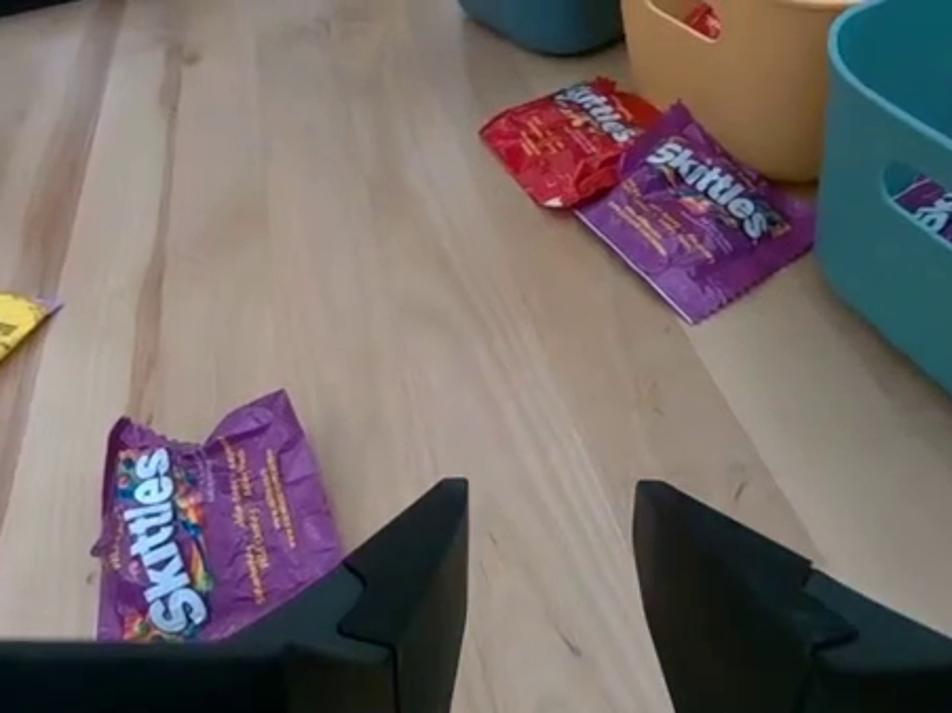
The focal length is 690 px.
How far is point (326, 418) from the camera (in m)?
0.230
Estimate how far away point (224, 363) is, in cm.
25.2
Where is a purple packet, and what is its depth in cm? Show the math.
Position in the image: (218, 541)
Opposite edges: (96, 542), (325, 502)
Span in pixels = sqrt((325 - 96)^2 + (542 - 502)^2) = 232 px
Real span ≈ 6.5 cm
Depth = focal length * real span / span in pixels = 690 * 6.5 / 232 = 19.3 cm
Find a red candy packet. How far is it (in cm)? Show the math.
Position in the image: (560, 138)
Opposite edges: (511, 173), (649, 104)
Span in pixels = sqrt((649 - 511)^2 + (173 - 104)^2) = 154 px
Real span ≈ 7.2 cm
Depth = focal length * real span / span in pixels = 690 * 7.2 / 154 = 32.3 cm
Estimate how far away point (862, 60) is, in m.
0.212
